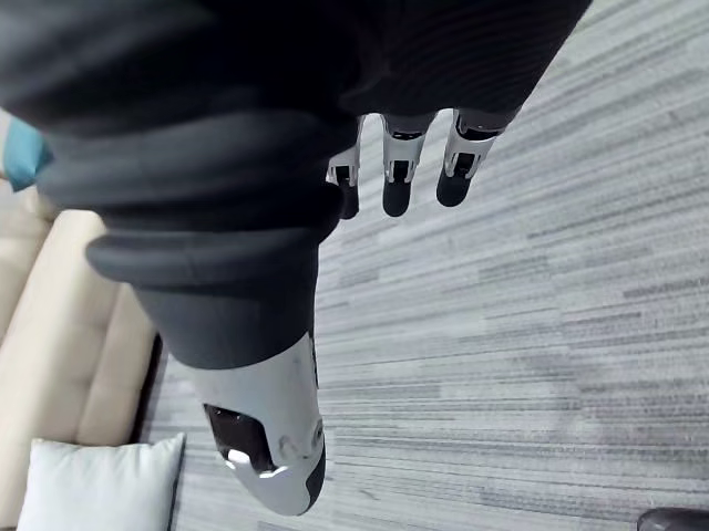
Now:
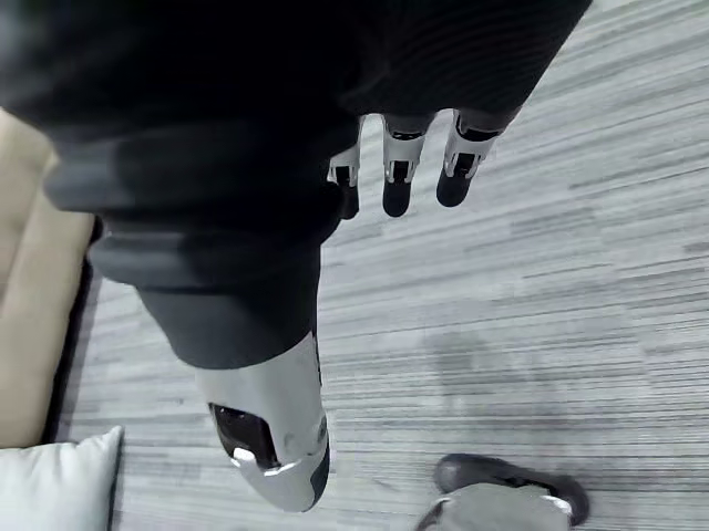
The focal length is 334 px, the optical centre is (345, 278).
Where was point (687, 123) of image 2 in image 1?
[637, 173]
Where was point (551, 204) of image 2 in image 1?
[511, 252]
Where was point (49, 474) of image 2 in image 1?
[130, 468]
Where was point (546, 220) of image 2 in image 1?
[507, 267]
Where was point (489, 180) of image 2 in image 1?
[463, 231]
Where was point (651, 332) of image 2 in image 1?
[590, 371]
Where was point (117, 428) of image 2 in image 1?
[182, 434]
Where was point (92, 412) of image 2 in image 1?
[166, 420]
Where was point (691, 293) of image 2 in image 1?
[628, 336]
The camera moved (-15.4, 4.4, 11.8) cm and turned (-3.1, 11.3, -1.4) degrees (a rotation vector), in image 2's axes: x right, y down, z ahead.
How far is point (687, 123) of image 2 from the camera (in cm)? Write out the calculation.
In image 1: (637, 173)
Lens distortion: too large to triangulate
Depth by eye: about 49.4 cm
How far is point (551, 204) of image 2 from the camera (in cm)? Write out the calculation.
In image 1: (511, 252)
Lens distortion: small
Without the rotation = (511, 252) rotated by (3.1, -11.3, 1.4) degrees = (437, 239)
Parallax in x = 437 - 551 = -114 px
Pixels from centre = 437 - 345 = 92 px
Depth = (focal length * move right - pixels from centre * move ahead) / parallax = (334 * (-15.4) - 92 * 11.8) / (-114) = (-5143.6 - 1085.6) / (-114) = -6229.2 / (-114) = 54.6 cm
